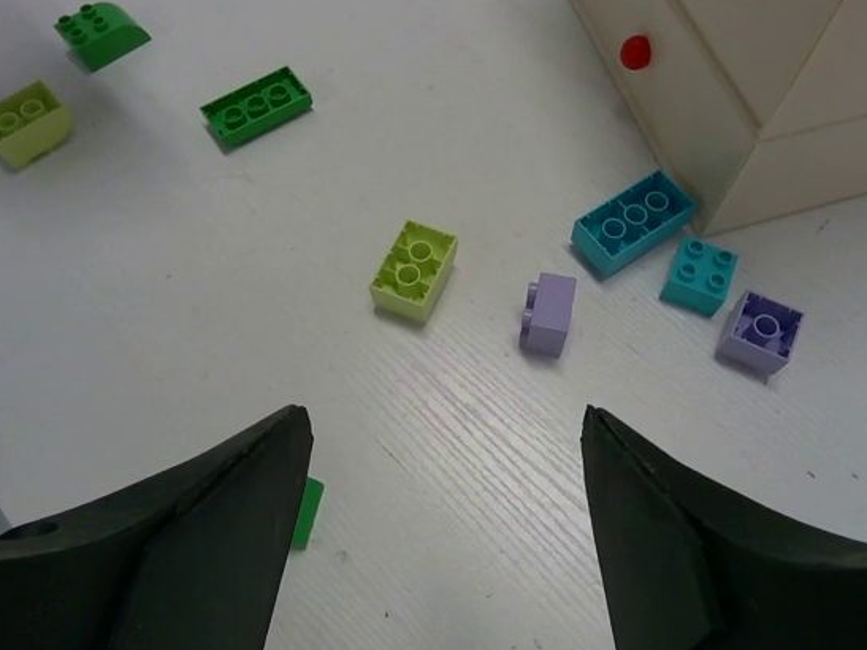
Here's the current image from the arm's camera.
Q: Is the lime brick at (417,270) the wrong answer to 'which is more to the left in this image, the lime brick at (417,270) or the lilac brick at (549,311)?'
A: no
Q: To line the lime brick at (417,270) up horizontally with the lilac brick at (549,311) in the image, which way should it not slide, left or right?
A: left
